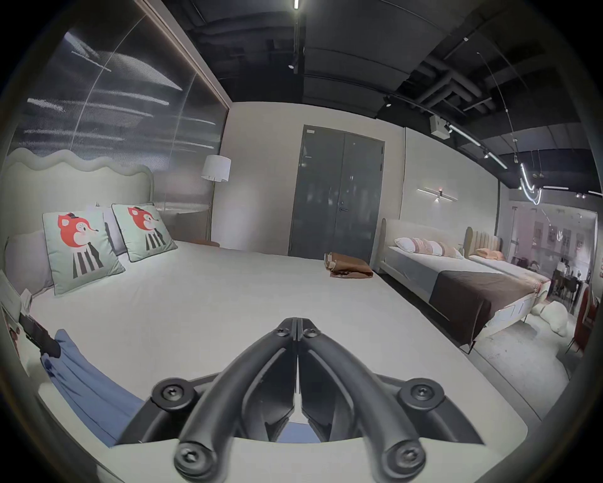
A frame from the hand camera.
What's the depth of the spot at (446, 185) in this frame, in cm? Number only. 277
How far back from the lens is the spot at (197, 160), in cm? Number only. 207
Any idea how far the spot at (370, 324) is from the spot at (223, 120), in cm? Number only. 348
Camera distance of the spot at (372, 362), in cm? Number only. 38
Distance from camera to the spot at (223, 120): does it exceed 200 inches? No.
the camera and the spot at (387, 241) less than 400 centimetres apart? Yes.
